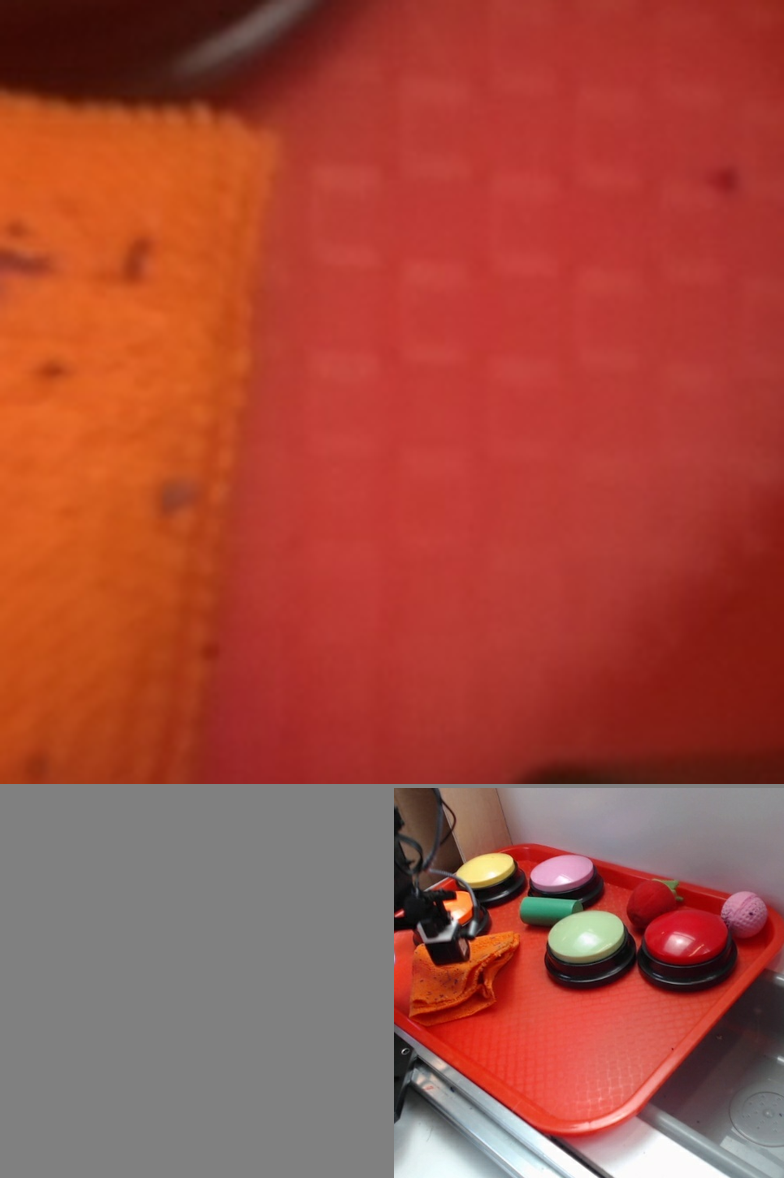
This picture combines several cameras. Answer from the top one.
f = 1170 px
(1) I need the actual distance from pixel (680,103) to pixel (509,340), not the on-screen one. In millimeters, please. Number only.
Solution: 28
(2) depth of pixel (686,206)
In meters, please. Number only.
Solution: 0.119
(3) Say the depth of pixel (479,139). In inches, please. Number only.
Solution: 4.4
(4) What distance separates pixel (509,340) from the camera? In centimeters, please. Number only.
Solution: 11.1
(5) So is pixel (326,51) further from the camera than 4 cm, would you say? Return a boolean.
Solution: true
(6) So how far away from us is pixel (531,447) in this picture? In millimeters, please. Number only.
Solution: 110
